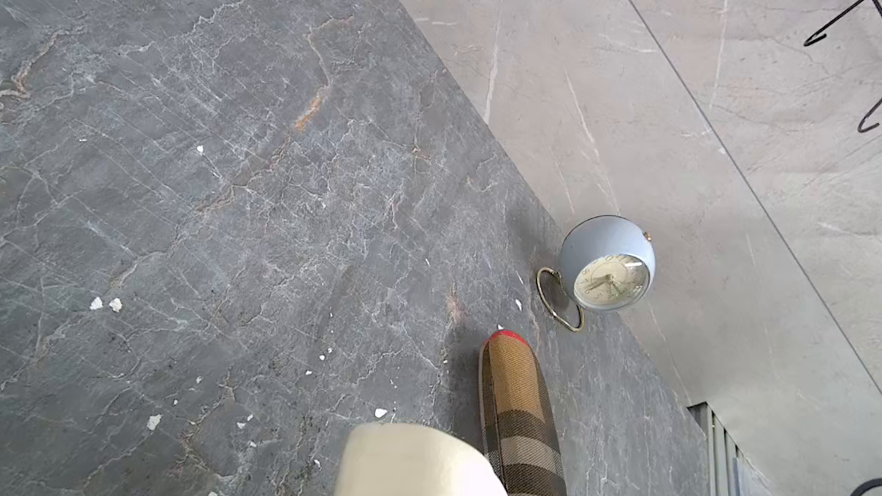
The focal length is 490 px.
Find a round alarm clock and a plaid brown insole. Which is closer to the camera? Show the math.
Round alarm clock: pixel (606, 272), depth ~ 46.1 cm
Plaid brown insole: pixel (518, 418), depth ~ 31.8 cm
Comparison: 31.8 < 46.1
Closer to the camera: plaid brown insole
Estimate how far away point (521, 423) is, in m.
0.317
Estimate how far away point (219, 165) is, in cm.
28.4
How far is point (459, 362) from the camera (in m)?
0.358
